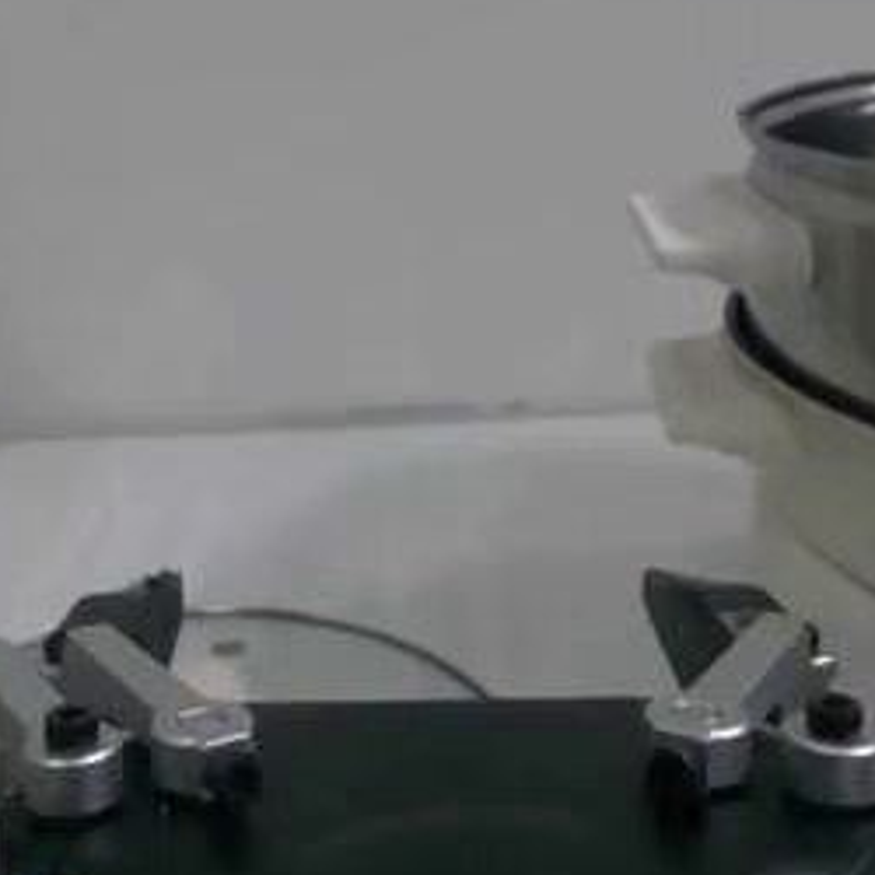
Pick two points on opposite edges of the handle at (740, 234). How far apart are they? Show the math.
True size ≈ 4.8 cm
Endpoints: (642, 234), (806, 234)
Size in pixels = 806 - 642 = 164 px
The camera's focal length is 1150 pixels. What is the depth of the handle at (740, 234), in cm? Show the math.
Distance = focal length × true size / size in pixels = 1150 × 4.8 / 164 = 33.7 cm
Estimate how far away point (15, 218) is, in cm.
70.0
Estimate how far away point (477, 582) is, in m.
0.534
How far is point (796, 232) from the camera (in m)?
0.334
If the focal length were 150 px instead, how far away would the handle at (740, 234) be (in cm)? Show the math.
Distance = focal length × true size / size in pixels = 150 × 4.8 / 164 = 4.4 cm
